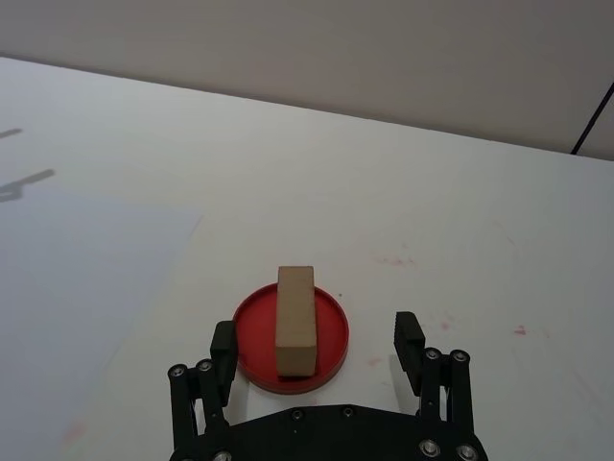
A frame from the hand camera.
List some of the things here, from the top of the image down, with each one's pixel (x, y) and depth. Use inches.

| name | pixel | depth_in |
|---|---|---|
| white paper sheet | [77, 272] | 9.4 |
| red round lid | [255, 319] | 8.1 |
| wooden block | [295, 335] | 6.4 |

